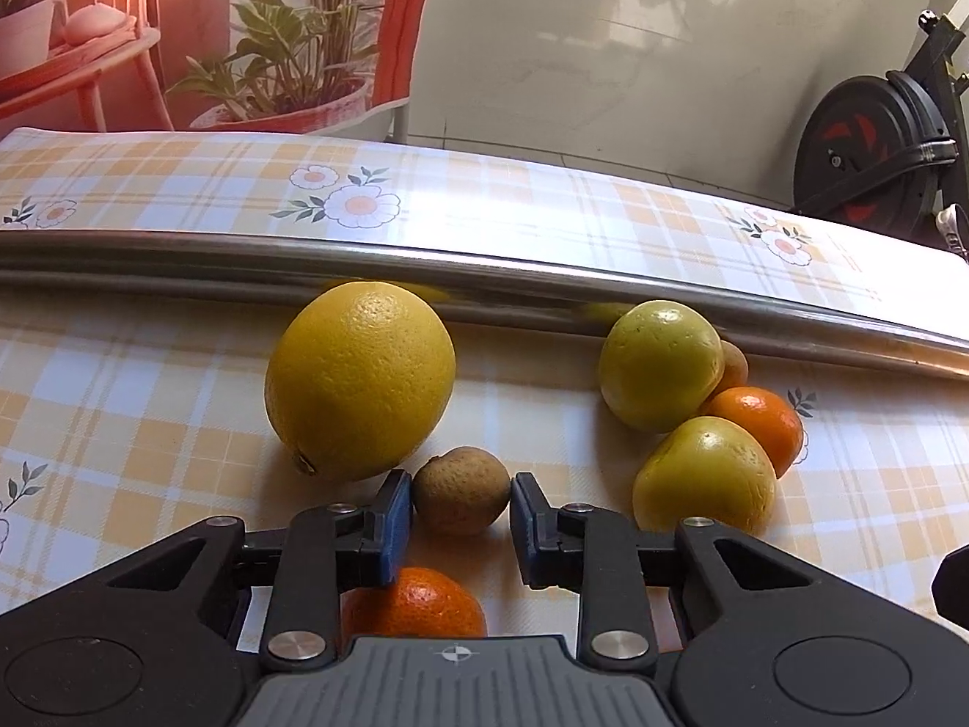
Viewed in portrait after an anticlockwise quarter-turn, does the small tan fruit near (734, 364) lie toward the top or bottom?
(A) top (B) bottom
A
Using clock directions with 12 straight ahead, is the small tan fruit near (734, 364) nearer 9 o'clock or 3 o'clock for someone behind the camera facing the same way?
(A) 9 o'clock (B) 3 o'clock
B
